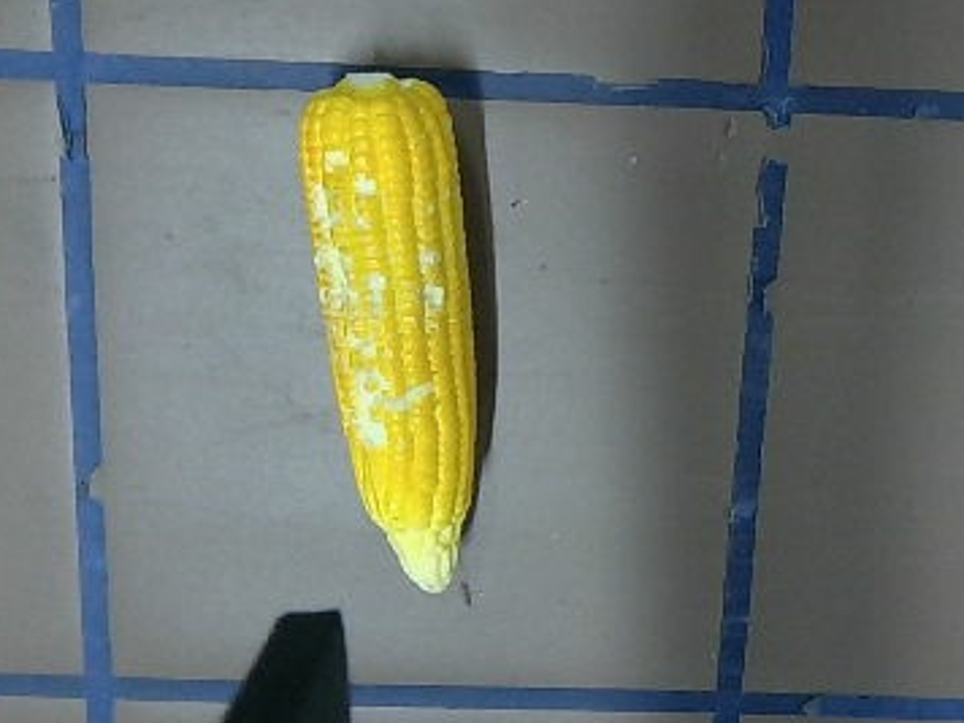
### 0.95 in wide hole, the corn pass or not
Return JSON.
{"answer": false}

### Say the depth of the corn. [inches] Return JSON.
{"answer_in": 15.3}

